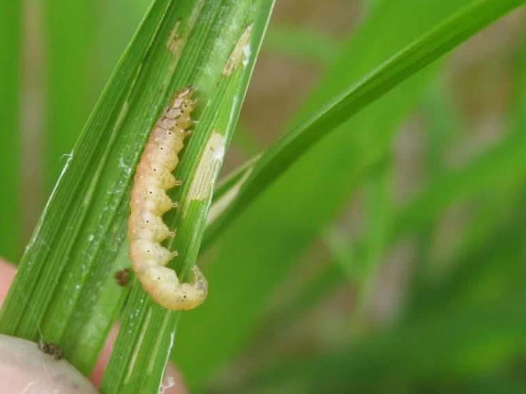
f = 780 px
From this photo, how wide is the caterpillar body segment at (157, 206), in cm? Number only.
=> 0.3
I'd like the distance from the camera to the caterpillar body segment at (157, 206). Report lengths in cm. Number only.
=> 5.9
